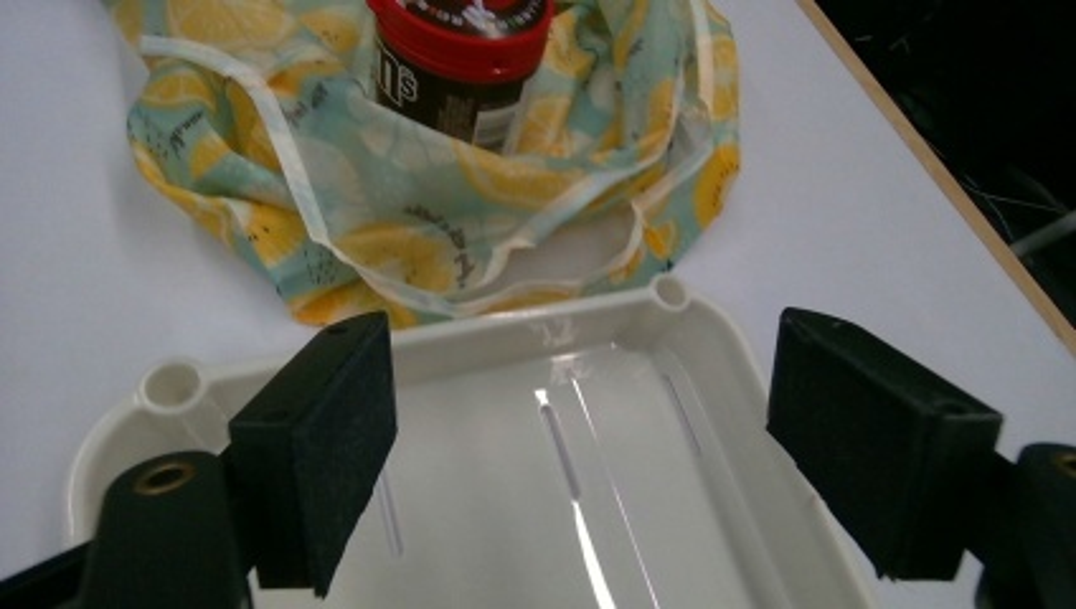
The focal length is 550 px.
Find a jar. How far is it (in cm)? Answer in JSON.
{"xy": [460, 62], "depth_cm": 18.8}
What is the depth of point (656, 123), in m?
0.235
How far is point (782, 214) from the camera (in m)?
0.304
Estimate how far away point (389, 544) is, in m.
0.175
